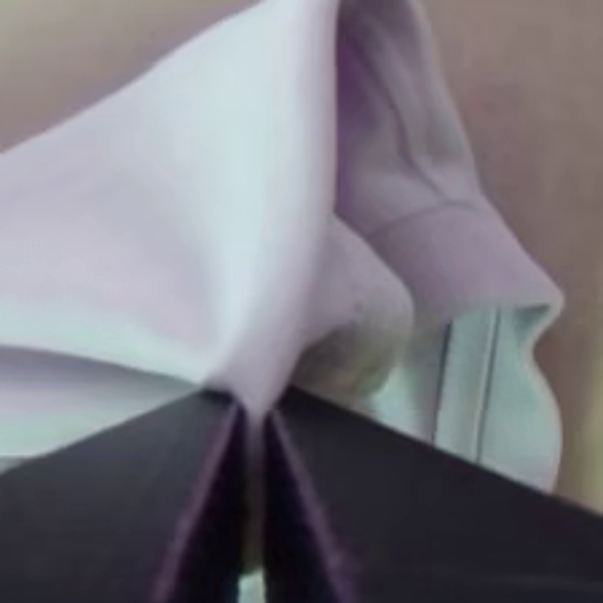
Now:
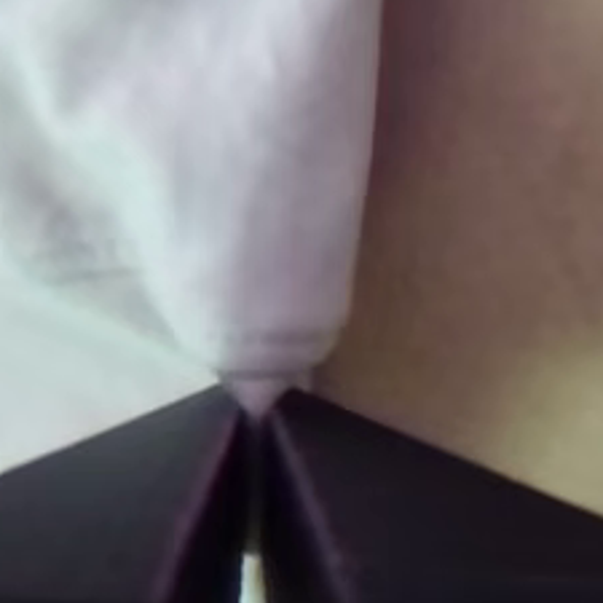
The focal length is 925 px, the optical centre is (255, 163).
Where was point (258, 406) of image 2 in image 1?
on the gripper
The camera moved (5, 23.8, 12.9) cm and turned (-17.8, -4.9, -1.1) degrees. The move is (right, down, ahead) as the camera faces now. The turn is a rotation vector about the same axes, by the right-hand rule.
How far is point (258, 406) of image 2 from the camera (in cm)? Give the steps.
In image 1: it moves with the camera, so can't triangulate
Depth by eye ≈ 10.3 cm
